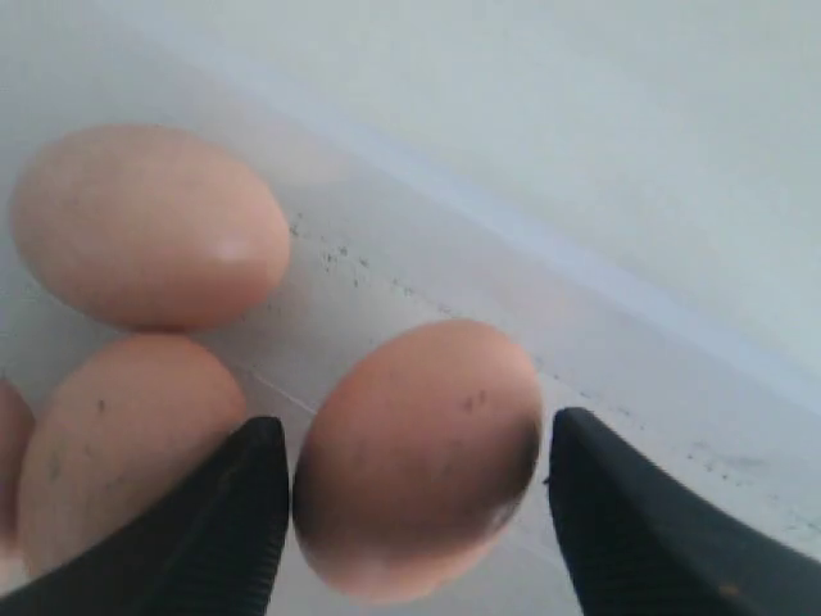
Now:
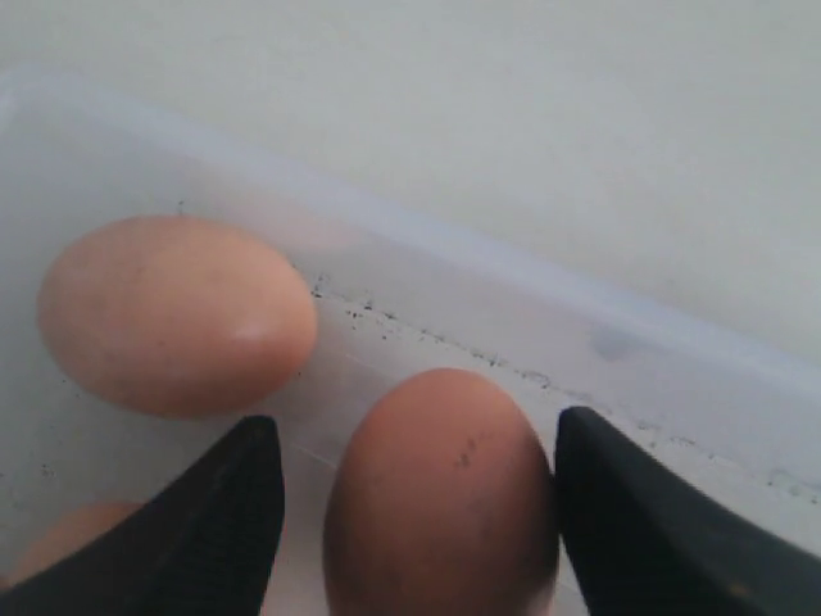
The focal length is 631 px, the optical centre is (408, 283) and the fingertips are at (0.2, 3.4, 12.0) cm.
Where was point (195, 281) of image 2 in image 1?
[176, 197]
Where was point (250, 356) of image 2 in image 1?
[224, 280]
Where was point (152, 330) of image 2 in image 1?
[128, 240]
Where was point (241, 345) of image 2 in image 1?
[216, 268]
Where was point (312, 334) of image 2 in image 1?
[285, 270]
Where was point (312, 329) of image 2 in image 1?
[285, 265]
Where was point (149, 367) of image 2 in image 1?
[121, 277]
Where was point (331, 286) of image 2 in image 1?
[309, 225]
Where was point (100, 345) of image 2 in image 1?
[73, 249]
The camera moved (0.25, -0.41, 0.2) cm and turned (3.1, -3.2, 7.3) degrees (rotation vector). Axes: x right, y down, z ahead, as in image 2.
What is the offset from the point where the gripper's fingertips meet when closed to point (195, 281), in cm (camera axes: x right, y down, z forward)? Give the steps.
Same point in image 1: (176, 197)
Lens distortion: small
Without the rotation = (176, 197) rotated by (-3.1, 3.2, -7.3) degrees = (210, 260)
Shift in y = 260 - 281 = -21 px
Pixels from centre = 260 - 283 = -23 px
Depth = (focal length × move down - pixels from centre × move ahead) / shift = (631 × (-0.41) - (-23) × 0.2) / (-21) = (-258.71 - (-4.6)) / (-21) = -254.11 / (-21) = 12.1 cm
Right of the camera = (x - centre x) × depth / focal length = (195 - 408) × 12.1 / 631 = -4.1 cm
Down from the camera = (y - centre y) × depth / focal length = (281 - 283) × 12.1 / 631 = 0.0 cm
From the fingertips = (right, down, depth) - fingertips = (-4.1, 0.0, 12.1) - (0.2, 3.4, 12.0) = (-4.3, -3.4, 0.1) cm
Between the fingers? no
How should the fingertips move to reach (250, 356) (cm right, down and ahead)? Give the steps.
Same point in image 1: (224, 280)
Lens distortion: small
Without the rotation = (224, 280) rotated by (-3.1, 3.2, -7.3) degrees = (264, 335)
Shift in y = 335 - 356 = -21 px
Pixels from centre = 335 - 283 = 52 px
Depth = (focal length × move down - pixels from centre × move ahead) / shift = (631 × (-0.41) - 52 × 0.2) / (-21) = (-258.71 - 10.4) / (-21) = -269.11 / (-21) = 12.8 cm
Right of the camera = (x - centre x) × depth / focal length = (250 - 408) × 12.8 / 631 = -3.2 cm
Down from the camera = (y - centre y) × depth / focal length = (356 - 283) × 12.8 / 631 = 1.5 cm
From the fingertips = (right, down, depth) - fingertips = (-3.2, 1.5, 12.8) - (0.2, 3.4, 12.0) = (-3.4, -1.9, 0.8) cm
Between the fingers? maybe
